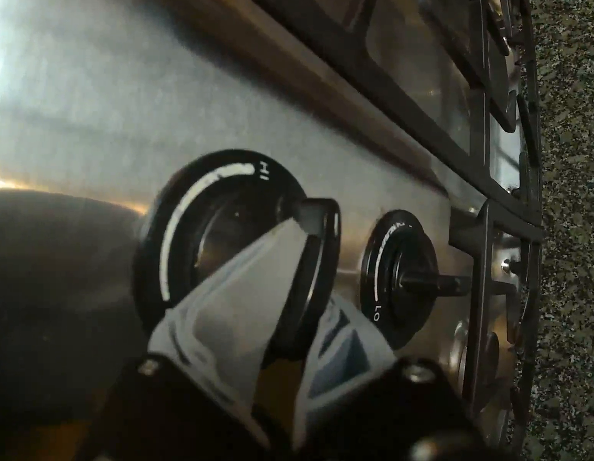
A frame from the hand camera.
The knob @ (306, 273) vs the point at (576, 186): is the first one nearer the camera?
yes
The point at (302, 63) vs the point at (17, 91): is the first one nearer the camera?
no
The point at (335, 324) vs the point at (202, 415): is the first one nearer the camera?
no
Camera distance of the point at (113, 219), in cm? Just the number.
8.5
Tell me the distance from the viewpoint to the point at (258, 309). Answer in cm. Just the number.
9.6
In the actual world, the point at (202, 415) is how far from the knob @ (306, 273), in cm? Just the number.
4.7
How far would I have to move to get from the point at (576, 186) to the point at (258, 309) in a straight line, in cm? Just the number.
51.4
